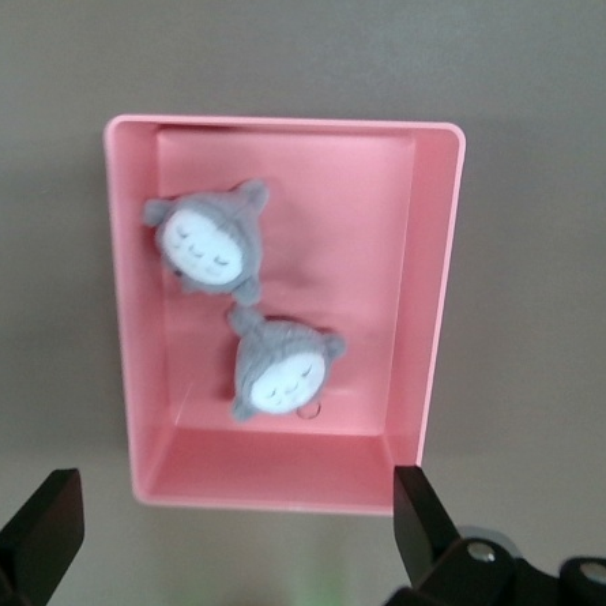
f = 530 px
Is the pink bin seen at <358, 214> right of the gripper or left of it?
right
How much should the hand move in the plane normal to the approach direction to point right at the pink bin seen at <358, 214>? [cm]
8.9 cm right, 8.5 cm up
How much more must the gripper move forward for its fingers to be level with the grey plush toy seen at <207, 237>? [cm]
24.4 cm
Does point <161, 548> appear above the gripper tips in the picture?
no
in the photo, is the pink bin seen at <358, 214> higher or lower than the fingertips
higher
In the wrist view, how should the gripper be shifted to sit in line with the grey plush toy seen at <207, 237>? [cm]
3.6 cm left, 6.7 cm up
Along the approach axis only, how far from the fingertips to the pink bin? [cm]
30.9 cm
